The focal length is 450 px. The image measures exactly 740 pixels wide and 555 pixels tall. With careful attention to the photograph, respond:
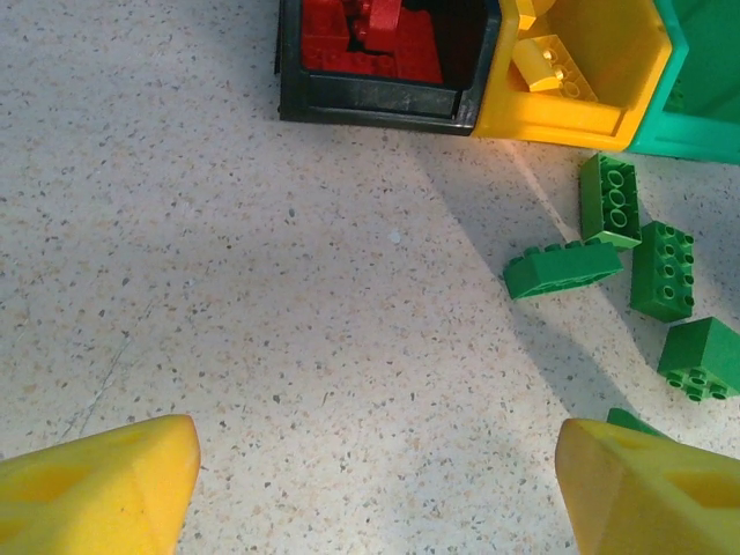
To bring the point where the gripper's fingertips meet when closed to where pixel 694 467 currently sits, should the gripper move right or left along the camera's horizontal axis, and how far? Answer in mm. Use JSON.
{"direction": "right", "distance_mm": 49}

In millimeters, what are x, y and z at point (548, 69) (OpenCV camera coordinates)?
(113, -131, 283)

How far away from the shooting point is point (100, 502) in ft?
0.21

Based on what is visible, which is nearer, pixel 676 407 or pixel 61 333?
pixel 61 333

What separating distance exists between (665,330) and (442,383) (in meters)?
0.17

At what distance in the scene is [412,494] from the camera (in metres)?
0.23

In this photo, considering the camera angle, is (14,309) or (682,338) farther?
(682,338)

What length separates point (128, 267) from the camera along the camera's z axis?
0.23 metres

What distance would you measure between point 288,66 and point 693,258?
0.29 m

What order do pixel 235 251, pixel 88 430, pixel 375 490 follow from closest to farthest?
pixel 88 430 → pixel 375 490 → pixel 235 251

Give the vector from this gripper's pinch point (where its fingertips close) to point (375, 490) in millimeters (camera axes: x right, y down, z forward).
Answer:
(1, 73, 132)

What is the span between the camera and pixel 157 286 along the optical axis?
0.23 meters

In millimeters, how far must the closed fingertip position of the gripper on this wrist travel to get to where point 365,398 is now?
150

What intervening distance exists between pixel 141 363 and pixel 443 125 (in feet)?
0.70

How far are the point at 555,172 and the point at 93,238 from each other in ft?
0.99

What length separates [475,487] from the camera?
23.9 centimetres

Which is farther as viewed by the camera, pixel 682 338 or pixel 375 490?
pixel 682 338

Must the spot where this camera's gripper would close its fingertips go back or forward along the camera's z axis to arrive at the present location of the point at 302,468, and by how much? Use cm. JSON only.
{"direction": "forward", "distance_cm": 12.7}

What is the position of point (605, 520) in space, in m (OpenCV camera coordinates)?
(0.040, 0.041, 0.075)

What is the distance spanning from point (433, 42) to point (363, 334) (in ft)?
0.68

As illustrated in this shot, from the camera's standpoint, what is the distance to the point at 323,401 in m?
0.23

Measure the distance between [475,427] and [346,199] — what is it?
0.15 m

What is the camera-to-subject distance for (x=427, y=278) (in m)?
0.27

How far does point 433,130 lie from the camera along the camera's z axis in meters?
0.28

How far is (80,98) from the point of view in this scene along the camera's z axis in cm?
25.3

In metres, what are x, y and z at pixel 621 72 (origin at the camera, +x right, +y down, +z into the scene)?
(0.174, -0.141, 0.308)

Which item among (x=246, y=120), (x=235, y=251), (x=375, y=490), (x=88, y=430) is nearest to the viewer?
(x=88, y=430)
